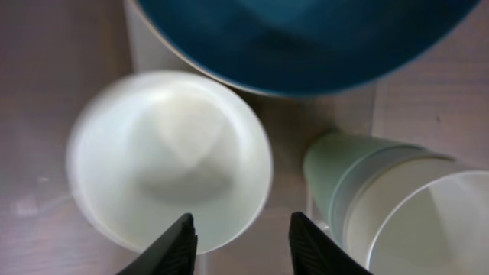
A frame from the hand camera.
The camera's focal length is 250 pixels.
> fingertips to the white bowl seen at (x=169, y=159) under 0.07m? Reply YES or NO.
NO
